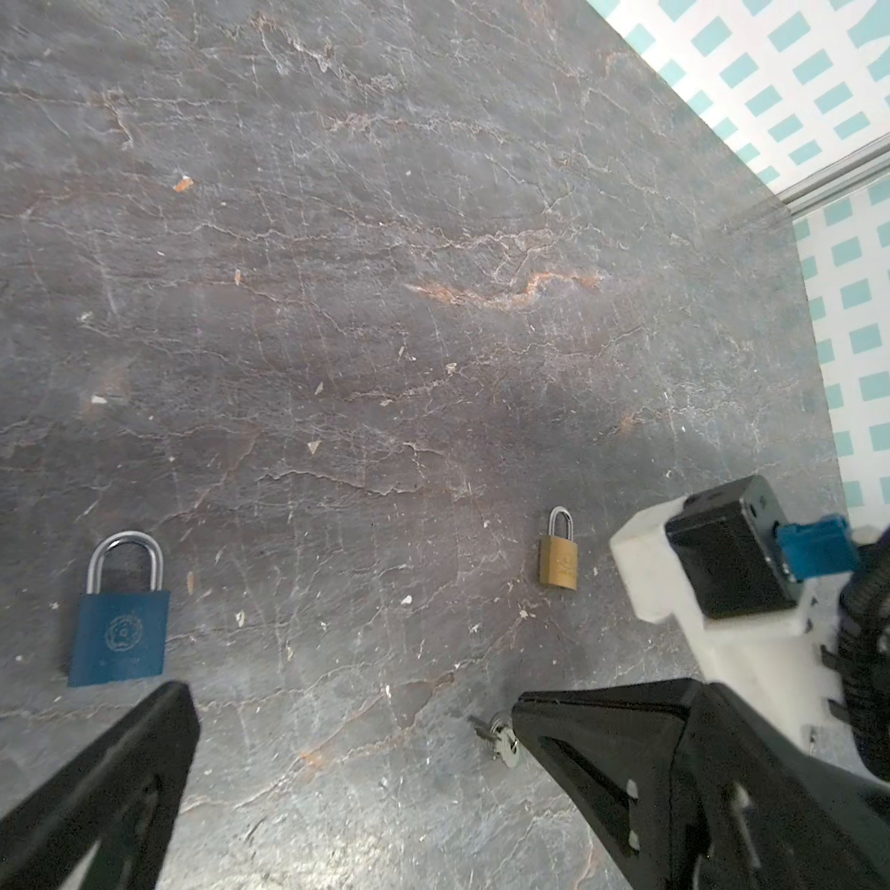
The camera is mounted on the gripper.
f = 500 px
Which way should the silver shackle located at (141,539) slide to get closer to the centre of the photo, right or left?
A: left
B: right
B
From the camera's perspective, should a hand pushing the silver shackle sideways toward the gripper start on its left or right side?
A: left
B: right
A
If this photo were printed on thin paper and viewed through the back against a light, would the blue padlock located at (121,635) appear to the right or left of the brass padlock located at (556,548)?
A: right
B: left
A
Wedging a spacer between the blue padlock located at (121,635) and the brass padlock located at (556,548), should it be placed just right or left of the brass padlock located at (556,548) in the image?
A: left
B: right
A
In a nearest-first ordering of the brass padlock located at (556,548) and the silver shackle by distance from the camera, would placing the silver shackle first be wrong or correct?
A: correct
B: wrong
A
